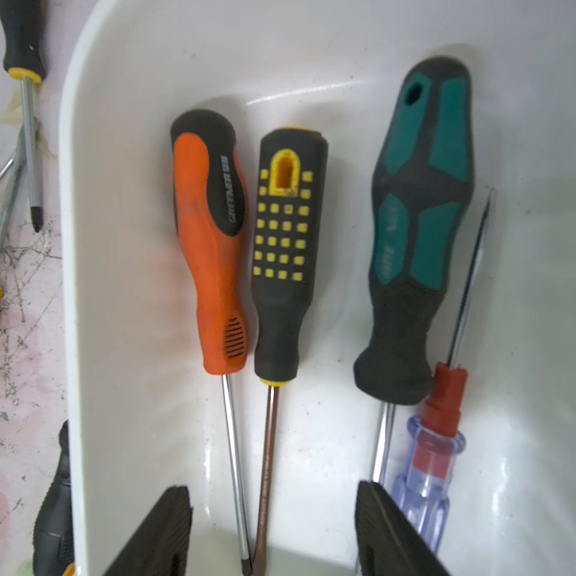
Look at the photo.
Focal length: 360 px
How far should the end effector advance along its axis to be level with the orange-grip screwdriver at (212, 239)? Give it in mm. A rough figure will do.

About 72 millimetres

Compute the lateral displacement of the orange-grip screwdriver at (212, 239) from the center of the fingertips. Give it in mm. A rough figure will do.

23 millimetres left

Is the green-and-black screwdriver at (416, 227) on the left or right of the gripper as seen in the photo?

Right

Going 100 millimetres along the direction the fingers point: short of the green-and-black screwdriver at (416, 227) still?

No

